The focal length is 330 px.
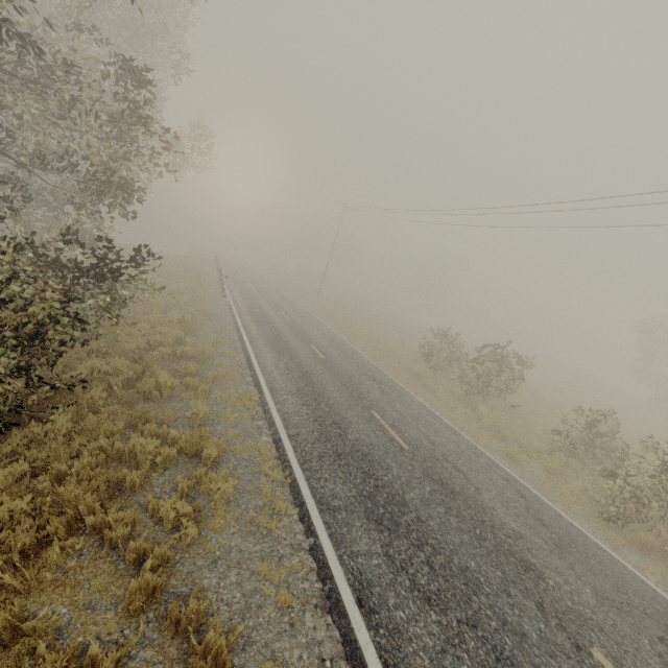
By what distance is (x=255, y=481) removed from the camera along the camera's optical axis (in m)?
6.89

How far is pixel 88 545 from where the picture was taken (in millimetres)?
4711

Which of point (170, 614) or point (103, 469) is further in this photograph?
point (103, 469)

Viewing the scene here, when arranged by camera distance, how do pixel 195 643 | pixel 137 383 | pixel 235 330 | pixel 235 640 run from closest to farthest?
pixel 195 643, pixel 235 640, pixel 137 383, pixel 235 330

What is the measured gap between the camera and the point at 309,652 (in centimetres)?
420

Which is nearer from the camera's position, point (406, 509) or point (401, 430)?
point (406, 509)

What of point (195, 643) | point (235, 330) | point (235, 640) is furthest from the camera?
point (235, 330)

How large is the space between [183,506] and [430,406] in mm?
11537

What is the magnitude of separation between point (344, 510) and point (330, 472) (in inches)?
45.3

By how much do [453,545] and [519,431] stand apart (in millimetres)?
9839

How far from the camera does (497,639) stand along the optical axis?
4840 millimetres

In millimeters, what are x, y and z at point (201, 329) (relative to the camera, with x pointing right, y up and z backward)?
(-6214, 221, -15719)

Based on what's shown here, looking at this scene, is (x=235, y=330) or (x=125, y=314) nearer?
(x=125, y=314)

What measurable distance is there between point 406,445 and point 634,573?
5.55 metres

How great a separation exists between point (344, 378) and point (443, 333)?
11.0 meters

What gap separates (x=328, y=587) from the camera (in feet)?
16.5

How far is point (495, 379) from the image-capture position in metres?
16.5

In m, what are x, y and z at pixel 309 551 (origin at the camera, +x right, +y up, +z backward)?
(-0.41, -3.66, -5.61)

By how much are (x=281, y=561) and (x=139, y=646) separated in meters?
2.06

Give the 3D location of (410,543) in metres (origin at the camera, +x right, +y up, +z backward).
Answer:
(1.42, -3.87, -6.18)

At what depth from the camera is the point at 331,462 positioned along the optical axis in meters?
7.98
